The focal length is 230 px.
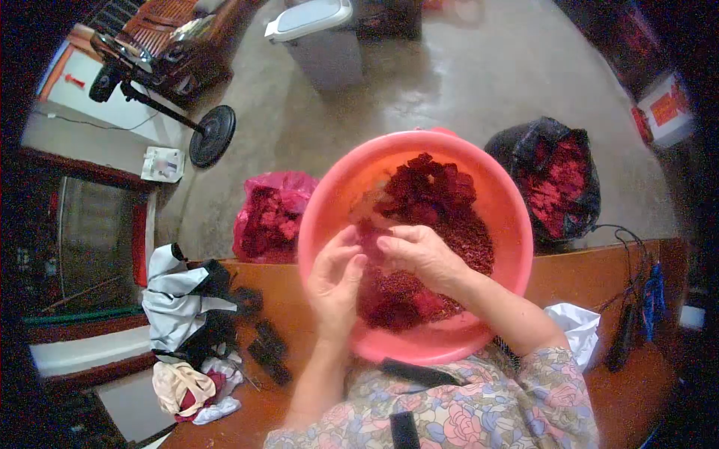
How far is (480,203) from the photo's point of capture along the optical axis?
0.36 metres

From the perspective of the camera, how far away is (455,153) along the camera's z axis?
328 millimetres

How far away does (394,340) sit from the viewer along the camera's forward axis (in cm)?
31.9

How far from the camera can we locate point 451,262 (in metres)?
0.25

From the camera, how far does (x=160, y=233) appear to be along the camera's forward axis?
3.485 feet

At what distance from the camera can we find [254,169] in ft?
3.29

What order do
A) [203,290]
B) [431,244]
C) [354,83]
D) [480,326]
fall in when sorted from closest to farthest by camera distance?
[431,244] → [480,326] → [203,290] → [354,83]

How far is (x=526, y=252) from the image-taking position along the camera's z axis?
29.8 cm

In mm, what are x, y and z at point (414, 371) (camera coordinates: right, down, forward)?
(72, 195, 270)

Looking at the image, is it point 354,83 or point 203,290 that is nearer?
point 203,290

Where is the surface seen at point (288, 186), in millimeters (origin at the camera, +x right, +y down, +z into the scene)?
(-222, -134, 661)

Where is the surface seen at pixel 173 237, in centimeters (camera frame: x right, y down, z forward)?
(-114.8, 4.3, 104.7)

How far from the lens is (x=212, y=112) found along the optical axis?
100.0cm

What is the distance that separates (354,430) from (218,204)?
1.17 metres

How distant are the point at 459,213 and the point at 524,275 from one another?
159 mm

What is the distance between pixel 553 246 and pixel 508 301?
1.589 ft

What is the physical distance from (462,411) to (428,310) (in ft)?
0.72

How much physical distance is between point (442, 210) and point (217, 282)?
1.987 ft

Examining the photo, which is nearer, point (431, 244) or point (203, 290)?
point (431, 244)

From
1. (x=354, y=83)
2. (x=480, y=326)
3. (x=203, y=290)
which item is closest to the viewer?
(x=480, y=326)

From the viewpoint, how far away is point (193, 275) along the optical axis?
1.575ft

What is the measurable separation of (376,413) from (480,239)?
327mm

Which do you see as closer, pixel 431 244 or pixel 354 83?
pixel 431 244
